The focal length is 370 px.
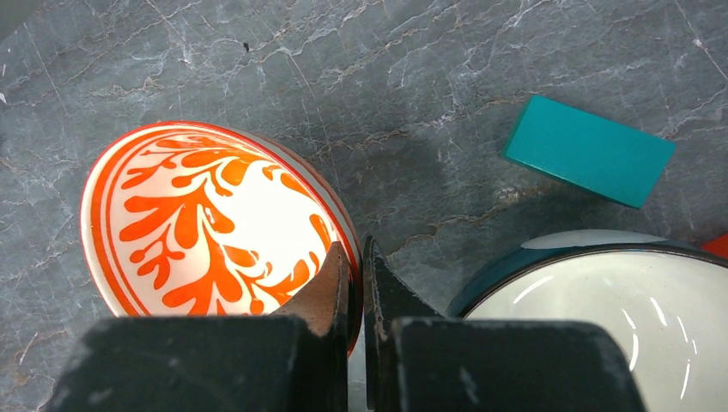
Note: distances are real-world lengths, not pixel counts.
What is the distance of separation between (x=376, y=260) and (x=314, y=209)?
5.4 centimetres

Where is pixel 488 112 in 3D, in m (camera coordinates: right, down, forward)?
(0.055, -0.042, 0.161)

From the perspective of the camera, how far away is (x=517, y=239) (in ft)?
0.540

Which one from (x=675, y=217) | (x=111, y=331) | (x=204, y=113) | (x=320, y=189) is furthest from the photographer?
(x=204, y=113)

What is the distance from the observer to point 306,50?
18.0 centimetres

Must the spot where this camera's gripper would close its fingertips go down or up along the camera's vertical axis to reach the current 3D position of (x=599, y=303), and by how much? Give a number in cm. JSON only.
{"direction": "down", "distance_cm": 2.1}

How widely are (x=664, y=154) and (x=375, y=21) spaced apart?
12.6 cm

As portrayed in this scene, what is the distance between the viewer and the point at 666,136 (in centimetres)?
14.5

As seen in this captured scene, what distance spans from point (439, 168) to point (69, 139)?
22.4 centimetres

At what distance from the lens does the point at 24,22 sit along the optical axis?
0.224 m

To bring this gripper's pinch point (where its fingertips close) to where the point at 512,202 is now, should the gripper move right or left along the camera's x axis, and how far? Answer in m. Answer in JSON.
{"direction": "right", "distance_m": 0.068}

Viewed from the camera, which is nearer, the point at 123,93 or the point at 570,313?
the point at 570,313

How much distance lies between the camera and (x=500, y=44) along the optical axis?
157 millimetres

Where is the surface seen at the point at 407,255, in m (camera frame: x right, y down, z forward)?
(0.022, 0.023, 0.179)

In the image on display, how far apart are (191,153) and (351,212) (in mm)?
76

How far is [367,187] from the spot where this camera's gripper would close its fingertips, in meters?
0.041

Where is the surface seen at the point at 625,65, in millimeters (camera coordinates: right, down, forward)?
(105, -56, 146)

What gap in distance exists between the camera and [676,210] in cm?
14.8

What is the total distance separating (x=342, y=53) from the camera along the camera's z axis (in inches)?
6.90

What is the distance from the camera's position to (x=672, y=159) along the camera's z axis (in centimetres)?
14.6

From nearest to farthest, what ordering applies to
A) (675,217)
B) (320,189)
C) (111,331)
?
1. (111,331)
2. (320,189)
3. (675,217)

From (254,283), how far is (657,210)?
0.180 metres

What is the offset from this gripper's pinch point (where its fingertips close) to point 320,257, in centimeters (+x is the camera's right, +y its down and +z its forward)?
(-1.7, 0.6, 2.0)

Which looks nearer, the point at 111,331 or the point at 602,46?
the point at 111,331

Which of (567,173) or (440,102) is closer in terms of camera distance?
(567,173)

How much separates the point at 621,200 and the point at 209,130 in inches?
5.68

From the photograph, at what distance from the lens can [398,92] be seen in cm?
17.1
